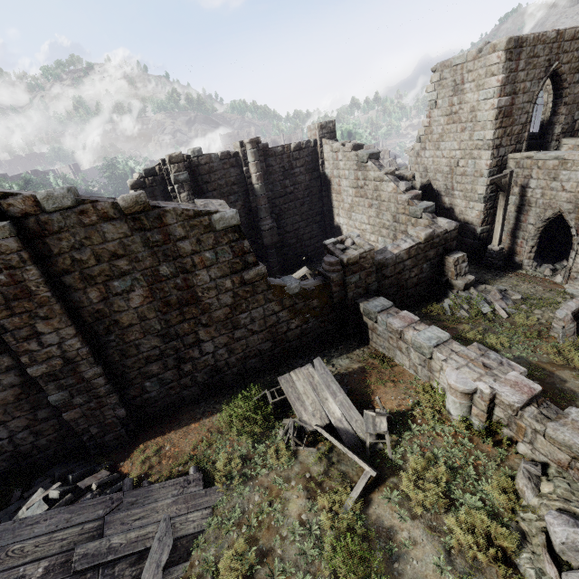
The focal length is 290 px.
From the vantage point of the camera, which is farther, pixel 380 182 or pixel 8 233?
pixel 380 182

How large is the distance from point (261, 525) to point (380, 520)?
2.47 metres

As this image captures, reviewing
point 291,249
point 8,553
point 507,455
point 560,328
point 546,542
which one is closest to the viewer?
point 546,542

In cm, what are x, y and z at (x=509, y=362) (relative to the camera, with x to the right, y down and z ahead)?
(538, 178, 707)

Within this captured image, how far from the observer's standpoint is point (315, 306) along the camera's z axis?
10.7 m

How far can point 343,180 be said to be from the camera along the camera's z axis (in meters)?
17.2

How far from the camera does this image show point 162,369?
9016 mm

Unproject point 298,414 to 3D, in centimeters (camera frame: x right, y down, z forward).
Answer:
(26, 349, 805)

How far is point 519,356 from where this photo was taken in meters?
9.00

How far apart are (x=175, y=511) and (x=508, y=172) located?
56.4 feet

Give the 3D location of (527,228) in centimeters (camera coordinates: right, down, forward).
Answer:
(1162, -298, 1412)

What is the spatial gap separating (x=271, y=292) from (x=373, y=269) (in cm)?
395

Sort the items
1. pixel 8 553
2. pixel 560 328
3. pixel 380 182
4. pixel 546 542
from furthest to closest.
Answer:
pixel 380 182 > pixel 560 328 > pixel 8 553 > pixel 546 542

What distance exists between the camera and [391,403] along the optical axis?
8336 mm

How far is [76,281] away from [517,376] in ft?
35.3

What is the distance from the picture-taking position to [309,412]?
8047mm

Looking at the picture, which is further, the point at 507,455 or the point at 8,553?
the point at 507,455

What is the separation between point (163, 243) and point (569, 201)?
16.0 m

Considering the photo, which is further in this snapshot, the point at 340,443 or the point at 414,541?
the point at 340,443

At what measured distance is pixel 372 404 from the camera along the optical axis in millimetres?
8406

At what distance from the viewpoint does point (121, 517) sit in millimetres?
6031

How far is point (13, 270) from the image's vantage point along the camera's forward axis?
6266 millimetres

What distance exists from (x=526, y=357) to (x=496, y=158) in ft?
33.1
